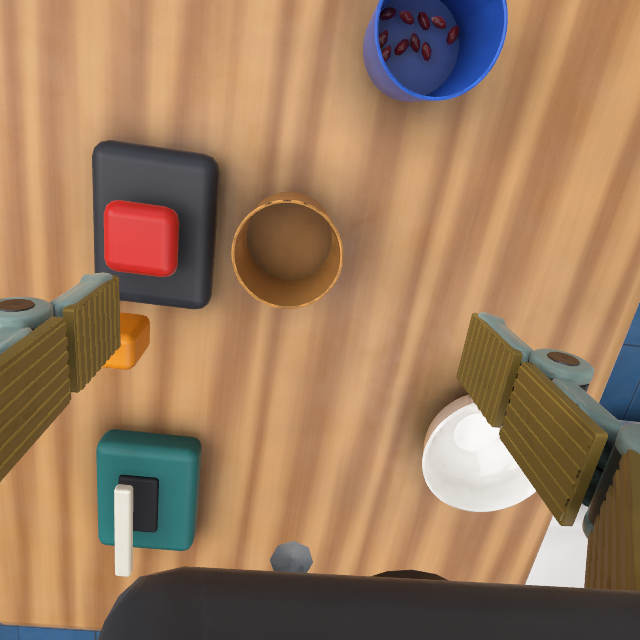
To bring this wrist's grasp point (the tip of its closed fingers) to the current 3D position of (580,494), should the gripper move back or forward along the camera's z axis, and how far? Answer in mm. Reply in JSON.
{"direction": "back", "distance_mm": 68}

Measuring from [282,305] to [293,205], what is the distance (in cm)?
8.3

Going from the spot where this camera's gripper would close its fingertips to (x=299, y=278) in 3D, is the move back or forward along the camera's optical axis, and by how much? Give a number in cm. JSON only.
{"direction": "forward", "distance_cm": 19.2}

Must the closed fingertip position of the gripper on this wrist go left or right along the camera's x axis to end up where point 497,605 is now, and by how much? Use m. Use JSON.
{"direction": "right", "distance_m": 0.018}

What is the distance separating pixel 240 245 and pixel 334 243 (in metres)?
0.070

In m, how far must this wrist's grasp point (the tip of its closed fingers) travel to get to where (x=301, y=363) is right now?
0.232

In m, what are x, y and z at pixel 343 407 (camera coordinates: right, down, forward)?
(0.022, 0.081, 0.453)

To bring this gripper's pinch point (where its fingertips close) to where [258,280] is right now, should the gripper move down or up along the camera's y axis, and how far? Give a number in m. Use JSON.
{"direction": "up", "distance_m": 0.037}

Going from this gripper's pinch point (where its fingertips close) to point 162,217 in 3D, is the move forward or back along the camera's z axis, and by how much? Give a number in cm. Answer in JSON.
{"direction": "forward", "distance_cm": 12.1}

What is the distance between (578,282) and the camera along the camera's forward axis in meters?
0.416

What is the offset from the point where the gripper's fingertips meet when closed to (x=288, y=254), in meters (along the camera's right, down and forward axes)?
(-0.016, -0.059, 0.184)

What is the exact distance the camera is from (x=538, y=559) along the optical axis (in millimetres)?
1025

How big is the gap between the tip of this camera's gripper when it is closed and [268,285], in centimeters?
17.4

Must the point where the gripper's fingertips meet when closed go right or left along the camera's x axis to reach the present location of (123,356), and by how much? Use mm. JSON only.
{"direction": "left", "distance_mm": 114}

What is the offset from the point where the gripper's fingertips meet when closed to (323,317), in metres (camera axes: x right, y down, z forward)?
(0.012, -0.009, 0.215)

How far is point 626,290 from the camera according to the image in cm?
42.0

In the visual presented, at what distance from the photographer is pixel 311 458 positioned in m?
0.473

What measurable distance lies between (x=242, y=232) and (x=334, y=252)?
0.227ft

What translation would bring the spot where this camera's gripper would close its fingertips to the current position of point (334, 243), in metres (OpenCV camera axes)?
(0.020, -0.065, 0.164)

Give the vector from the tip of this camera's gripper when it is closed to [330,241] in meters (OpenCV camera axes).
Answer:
(0.018, -0.069, 0.181)
